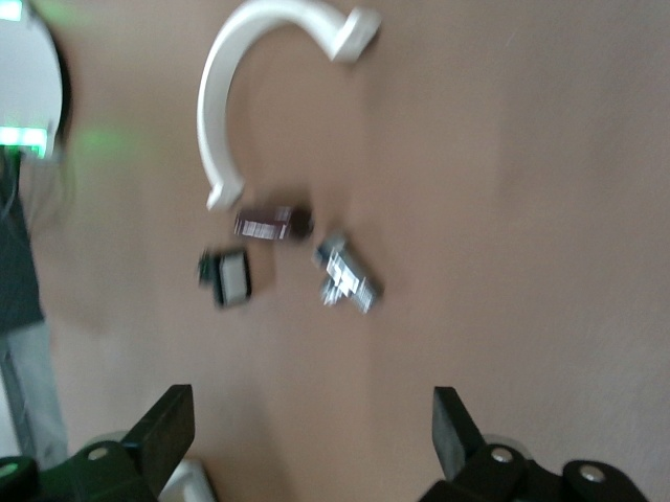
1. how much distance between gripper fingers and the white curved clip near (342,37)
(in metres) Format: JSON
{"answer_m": 0.215}
